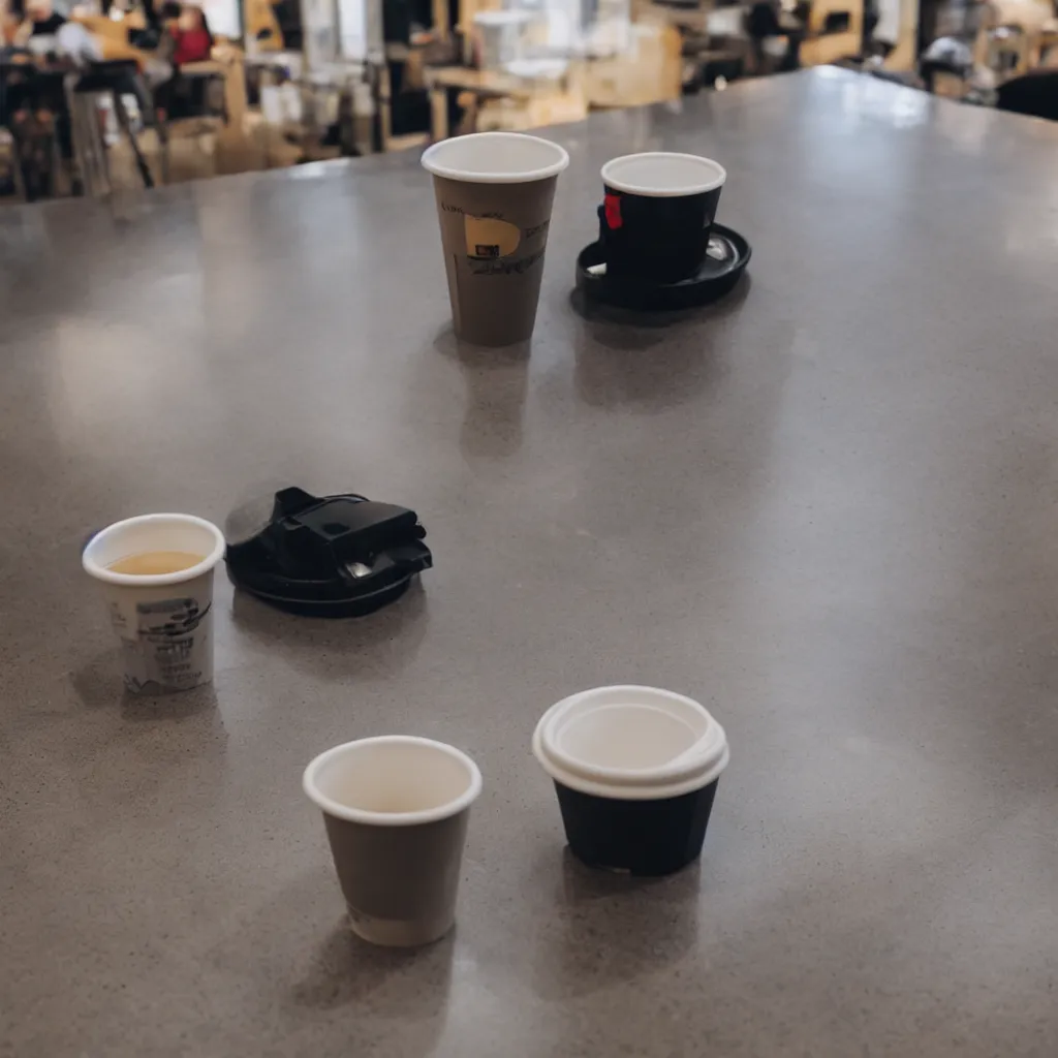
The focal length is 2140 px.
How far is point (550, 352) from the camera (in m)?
1.436
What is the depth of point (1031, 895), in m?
0.952
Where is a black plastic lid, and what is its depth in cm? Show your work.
Location: (332, 556)
Edges: (227, 562), (427, 547)
Size in the image = √((427 − 227)² + (562 − 547)²) = 201 px
Real size ≈ 10.6 cm
Depth = focal length × real size / size in the image = 2140 × 10.6 / 201 = 112.9 cm
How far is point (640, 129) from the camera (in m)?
1.891
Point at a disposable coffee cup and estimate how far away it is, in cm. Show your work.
Location: (397, 833)
Edges: (386, 736), (409, 946)
Size in the image = √((409 − 386)² + (946 − 736)²) = 211 px
Real size ≈ 9.1 cm
Depth = focal length × real size / size in the image = 2140 × 9.1 / 211 = 92.3 cm
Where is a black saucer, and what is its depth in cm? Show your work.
Location: (667, 293)
Edges: (579, 289), (748, 261)
Size in the image = √((748 − 579)² + (289 − 261)²) = 171 px
Real size ≈ 12.1 cm
Depth = focal length × real size / size in the image = 2140 × 12.1 / 171 = 151.4 cm
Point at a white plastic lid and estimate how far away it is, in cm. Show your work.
Location: (629, 744)
Edges: (534, 738), (727, 748)
Size in the image = √((727 − 534)² + (748 − 738)²) = 193 px
Real size ≈ 8.6 cm
Depth = focal length × real size / size in the image = 2140 × 8.6 / 193 = 95.4 cm
